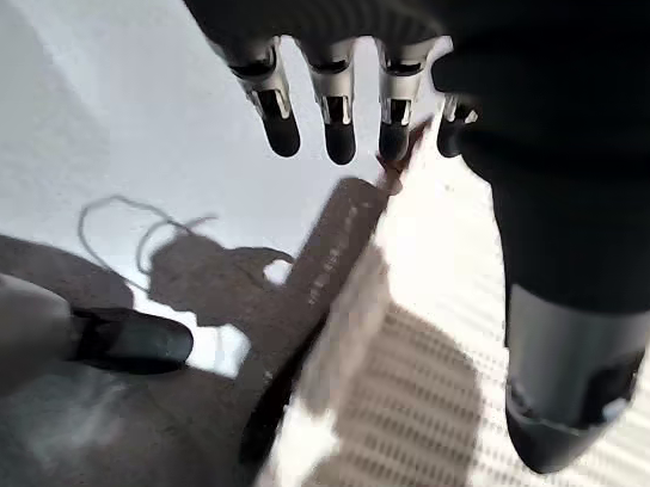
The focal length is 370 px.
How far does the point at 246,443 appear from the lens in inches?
20.76

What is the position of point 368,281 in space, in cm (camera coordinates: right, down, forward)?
(2.4, 2.1, 20.4)

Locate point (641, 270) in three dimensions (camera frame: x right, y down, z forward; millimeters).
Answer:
(46, 4, 52)

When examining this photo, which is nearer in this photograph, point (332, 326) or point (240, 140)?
point (332, 326)

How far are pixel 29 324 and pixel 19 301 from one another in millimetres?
18

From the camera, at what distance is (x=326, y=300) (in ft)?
1.887

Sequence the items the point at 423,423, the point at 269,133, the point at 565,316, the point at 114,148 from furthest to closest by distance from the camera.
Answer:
1. the point at 114,148
2. the point at 423,423
3. the point at 269,133
4. the point at 565,316

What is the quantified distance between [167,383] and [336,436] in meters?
0.362

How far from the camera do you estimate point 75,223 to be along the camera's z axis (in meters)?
0.491

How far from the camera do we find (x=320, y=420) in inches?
8.23

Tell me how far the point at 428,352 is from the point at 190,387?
38.3 centimetres

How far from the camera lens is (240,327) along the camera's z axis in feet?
1.755

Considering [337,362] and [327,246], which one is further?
[327,246]

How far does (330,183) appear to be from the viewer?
0.594 meters

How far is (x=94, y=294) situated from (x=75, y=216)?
0.328 ft

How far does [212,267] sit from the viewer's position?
1.742ft

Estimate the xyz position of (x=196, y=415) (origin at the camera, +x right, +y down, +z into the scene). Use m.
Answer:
(-0.173, 0.234, 0.510)

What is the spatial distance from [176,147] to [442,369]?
1.495ft

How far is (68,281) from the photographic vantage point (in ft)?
1.587

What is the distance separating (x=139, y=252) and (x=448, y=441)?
0.438 meters

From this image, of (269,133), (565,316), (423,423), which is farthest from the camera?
(423,423)

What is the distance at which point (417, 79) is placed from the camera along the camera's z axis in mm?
152

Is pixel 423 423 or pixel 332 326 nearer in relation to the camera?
pixel 332 326
